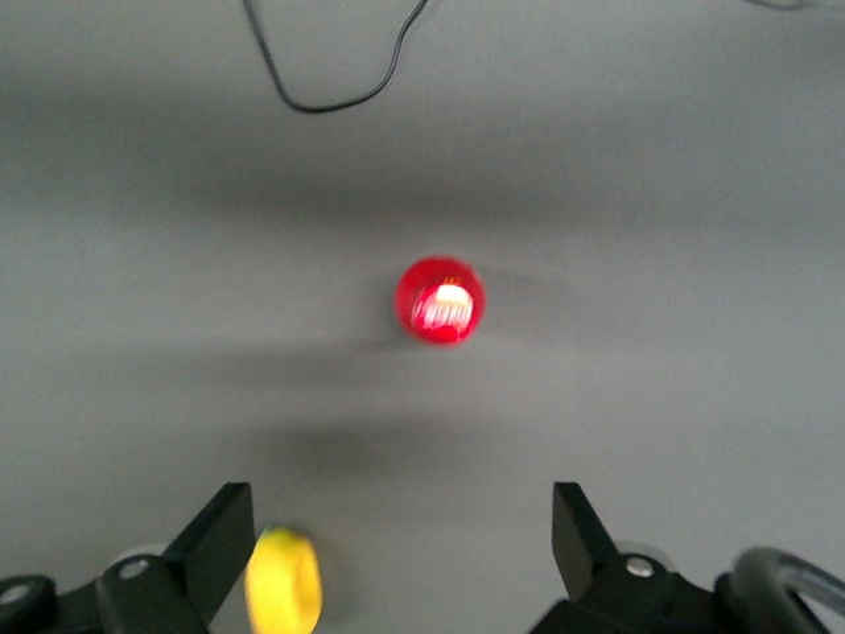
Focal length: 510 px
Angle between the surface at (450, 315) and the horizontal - 14 degrees
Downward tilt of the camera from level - 85 degrees
